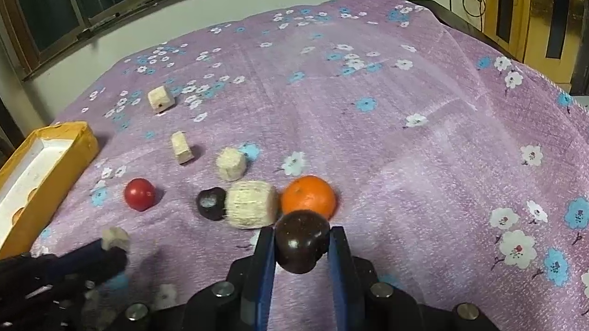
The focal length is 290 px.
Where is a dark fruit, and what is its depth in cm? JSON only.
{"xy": [301, 232], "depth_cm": 11.1}
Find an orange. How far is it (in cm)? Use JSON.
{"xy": [309, 192], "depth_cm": 17.5}
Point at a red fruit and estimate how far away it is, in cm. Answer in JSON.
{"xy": [139, 192], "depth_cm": 21.3}
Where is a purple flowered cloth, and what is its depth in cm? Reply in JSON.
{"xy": [479, 186], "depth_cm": 16.4}
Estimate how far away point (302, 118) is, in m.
0.26
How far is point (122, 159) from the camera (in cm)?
28.9
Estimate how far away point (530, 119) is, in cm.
19.5
